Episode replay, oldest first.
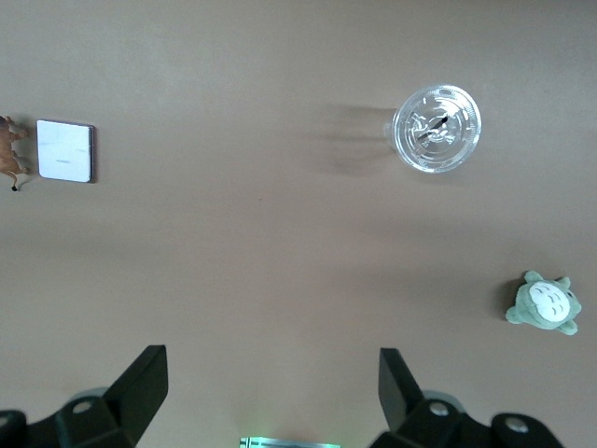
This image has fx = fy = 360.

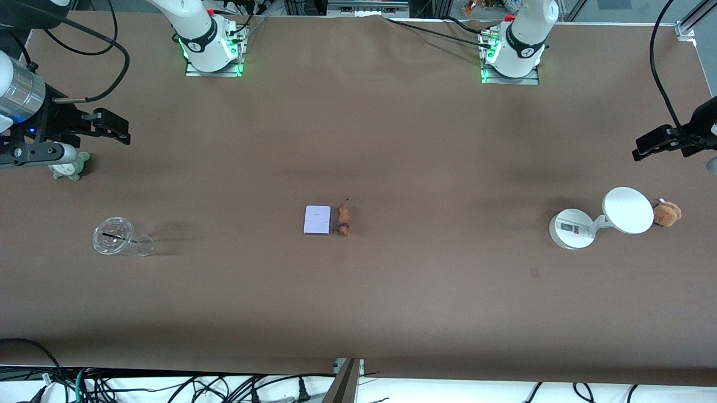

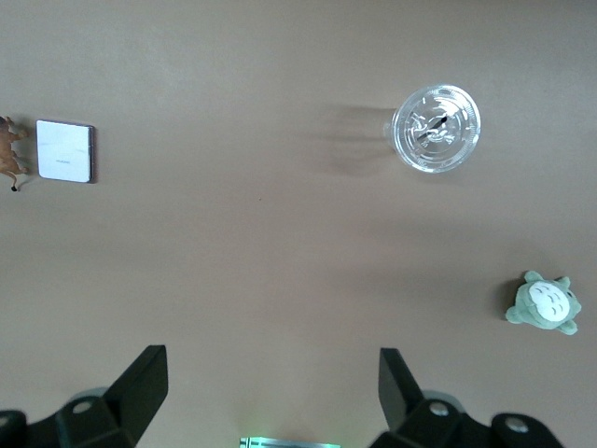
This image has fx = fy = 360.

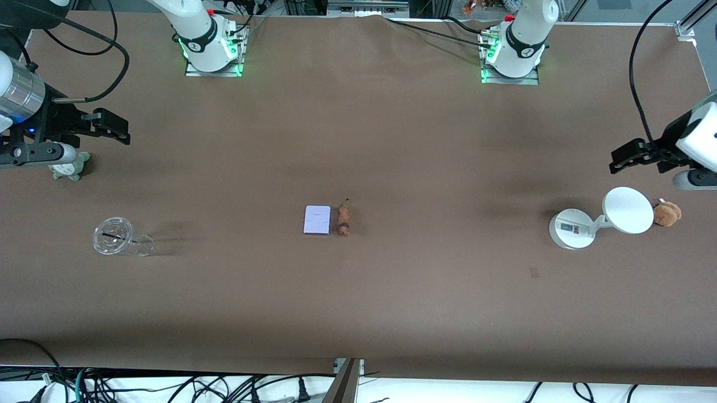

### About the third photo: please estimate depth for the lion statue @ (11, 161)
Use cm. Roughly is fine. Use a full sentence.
The range from the camera to the lion statue @ (11, 161) is 53 cm.

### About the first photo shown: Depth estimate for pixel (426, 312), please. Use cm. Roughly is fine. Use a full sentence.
Pixel (426, 312) lies at roughly 62 cm from the camera.

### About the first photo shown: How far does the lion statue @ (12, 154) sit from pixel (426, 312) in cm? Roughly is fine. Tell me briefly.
Straight-line distance, pixel (426, 312) to the lion statue @ (12, 154): 70 cm.

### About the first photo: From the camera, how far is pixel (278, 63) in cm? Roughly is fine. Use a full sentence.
The scene depth at pixel (278, 63) is 52 cm.

